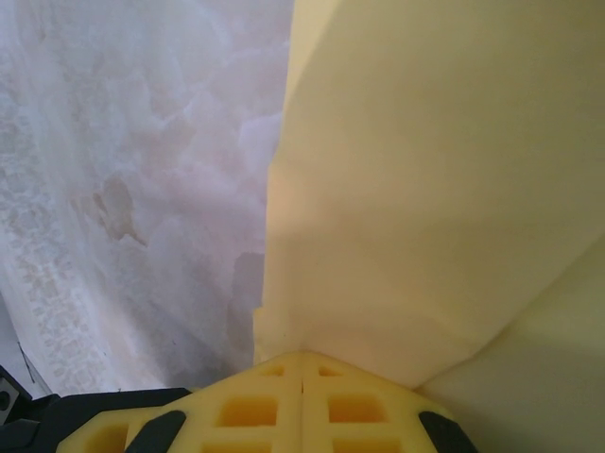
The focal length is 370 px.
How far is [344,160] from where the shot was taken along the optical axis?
6.6 centimetres

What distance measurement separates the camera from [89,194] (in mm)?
164

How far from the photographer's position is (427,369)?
68 millimetres

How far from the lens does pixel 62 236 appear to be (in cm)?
21.6

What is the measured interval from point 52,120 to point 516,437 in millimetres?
205

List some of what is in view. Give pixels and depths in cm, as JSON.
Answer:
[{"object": "paper", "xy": [425, 180], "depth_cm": 5.8}]

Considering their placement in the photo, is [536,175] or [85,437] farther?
[85,437]

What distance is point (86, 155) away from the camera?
154mm

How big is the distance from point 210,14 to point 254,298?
0.226 ft

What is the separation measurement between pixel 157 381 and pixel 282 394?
13.1 centimetres

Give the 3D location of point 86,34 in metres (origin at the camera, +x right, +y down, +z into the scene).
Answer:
(-0.072, -0.065, 0.122)

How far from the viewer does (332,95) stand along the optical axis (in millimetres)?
64

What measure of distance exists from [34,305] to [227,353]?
0.33 metres

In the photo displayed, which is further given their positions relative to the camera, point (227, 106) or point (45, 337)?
point (45, 337)

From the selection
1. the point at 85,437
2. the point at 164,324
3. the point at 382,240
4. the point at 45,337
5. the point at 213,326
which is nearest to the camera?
the point at 382,240

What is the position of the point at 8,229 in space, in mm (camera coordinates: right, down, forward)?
(-269, -1, 335)

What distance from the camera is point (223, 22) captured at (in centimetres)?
7.8

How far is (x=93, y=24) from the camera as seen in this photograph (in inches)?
4.61
